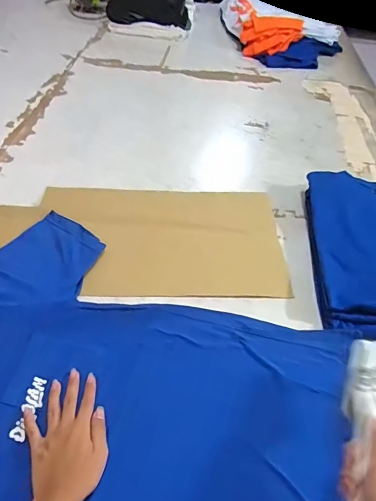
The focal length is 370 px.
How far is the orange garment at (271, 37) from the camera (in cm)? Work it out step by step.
Edges: (240, 34), (302, 34)
Actual size ≈ 22.4 cm
Size in pixels = 302 - 240 = 62 px
Distance = focal length · actual size / size in pixels = 370 · 22.4 / 62 = 133.7 cm
